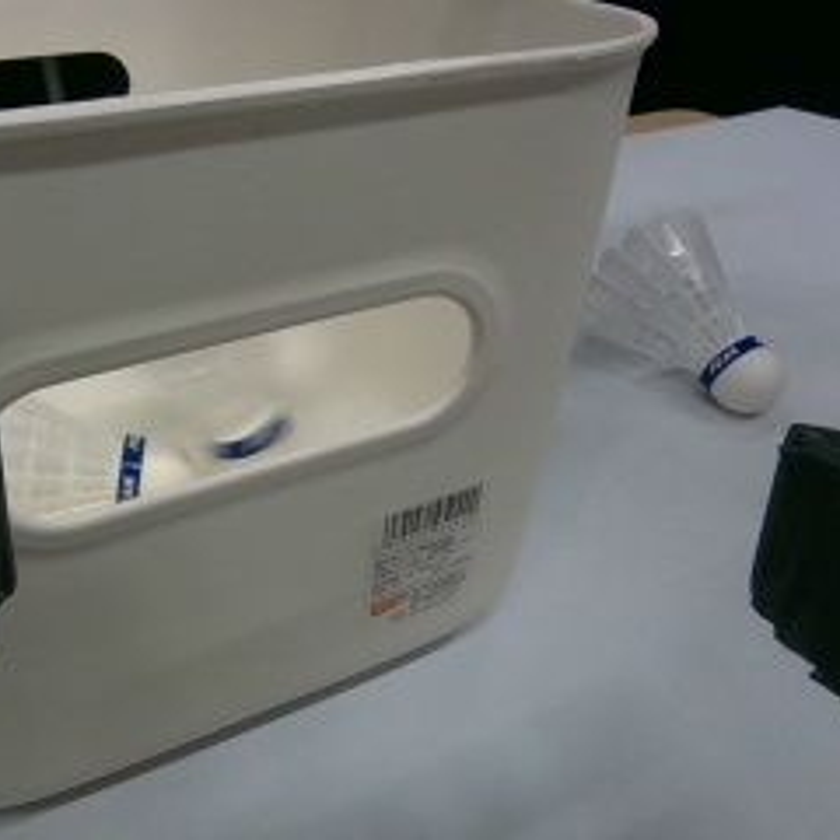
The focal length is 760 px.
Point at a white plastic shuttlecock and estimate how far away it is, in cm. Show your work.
Location: (659, 306)
Edge pixels: (623, 238), (717, 405)
Size in pixels = sqrt((717 - 623)^2 + (405 - 238)^2) = 192 px
True size ≈ 7.6 cm
Depth = focal length * true size / size in pixels = 760 * 7.6 / 192 = 30.1 cm
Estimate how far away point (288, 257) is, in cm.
11.6
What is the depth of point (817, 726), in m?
0.187
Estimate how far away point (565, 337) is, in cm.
16.0
